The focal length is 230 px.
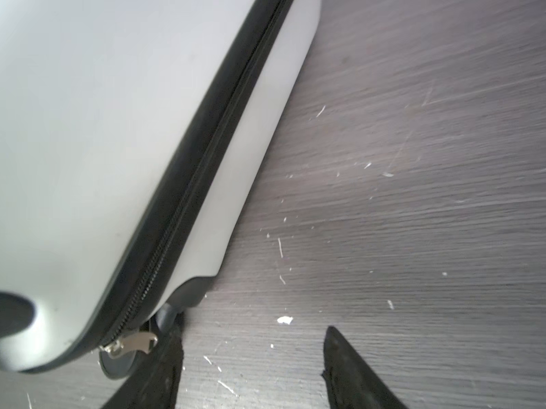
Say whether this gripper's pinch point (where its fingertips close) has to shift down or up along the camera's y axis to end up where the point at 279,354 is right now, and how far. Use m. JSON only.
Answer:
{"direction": "down", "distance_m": 0.063}

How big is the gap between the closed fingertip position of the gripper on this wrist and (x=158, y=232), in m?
0.067

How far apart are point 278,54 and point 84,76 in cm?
14.4

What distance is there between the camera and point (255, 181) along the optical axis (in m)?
0.237

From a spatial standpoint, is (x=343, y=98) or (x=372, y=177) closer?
(x=372, y=177)

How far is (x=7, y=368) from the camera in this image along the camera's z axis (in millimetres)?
91

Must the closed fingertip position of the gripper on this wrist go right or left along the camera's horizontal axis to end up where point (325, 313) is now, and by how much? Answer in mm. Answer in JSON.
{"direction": "right", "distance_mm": 49}

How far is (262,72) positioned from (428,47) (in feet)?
0.561

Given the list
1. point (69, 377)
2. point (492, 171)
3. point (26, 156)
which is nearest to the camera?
point (26, 156)

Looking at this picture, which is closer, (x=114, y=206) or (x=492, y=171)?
(x=114, y=206)

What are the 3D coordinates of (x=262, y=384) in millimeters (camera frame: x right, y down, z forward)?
(-9, 135, 183)

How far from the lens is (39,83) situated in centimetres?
7.7

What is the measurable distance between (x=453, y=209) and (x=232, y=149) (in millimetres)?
171

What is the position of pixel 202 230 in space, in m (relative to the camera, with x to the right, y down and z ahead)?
(-0.050, 0.017, 0.158)

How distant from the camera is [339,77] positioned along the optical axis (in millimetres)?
245

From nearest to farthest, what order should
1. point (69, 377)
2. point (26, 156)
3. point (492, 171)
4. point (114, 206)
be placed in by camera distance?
point (26, 156), point (114, 206), point (492, 171), point (69, 377)

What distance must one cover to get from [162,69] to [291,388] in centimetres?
21.7

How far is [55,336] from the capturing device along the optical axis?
0.289ft

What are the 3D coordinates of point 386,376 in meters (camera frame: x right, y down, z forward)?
(0.078, 0.112, 0.166)

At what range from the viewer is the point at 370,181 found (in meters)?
0.207

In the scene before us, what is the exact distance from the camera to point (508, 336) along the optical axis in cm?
15.7

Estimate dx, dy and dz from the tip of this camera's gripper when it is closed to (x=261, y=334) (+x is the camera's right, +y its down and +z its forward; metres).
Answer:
(-0.001, 0.052, 0.100)

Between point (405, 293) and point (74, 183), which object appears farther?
point (405, 293)

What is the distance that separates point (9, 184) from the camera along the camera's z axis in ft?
0.238

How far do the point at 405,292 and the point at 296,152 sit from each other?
14.3 cm

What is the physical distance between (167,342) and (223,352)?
14.6cm

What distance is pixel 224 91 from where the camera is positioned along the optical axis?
0.436ft
